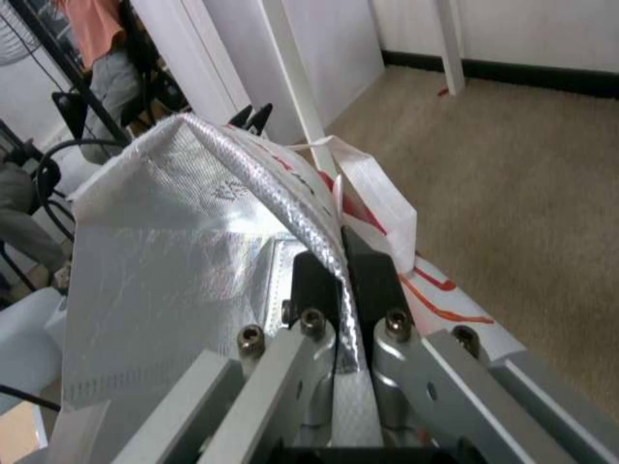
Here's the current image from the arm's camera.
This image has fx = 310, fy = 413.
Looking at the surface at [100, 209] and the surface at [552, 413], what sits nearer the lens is the surface at [552, 413].
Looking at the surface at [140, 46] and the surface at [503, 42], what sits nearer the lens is the surface at [503, 42].
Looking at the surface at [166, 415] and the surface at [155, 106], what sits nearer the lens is the surface at [166, 415].
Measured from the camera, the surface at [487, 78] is one hundred one centimetres away.
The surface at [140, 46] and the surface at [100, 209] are two hundred one centimetres apart.
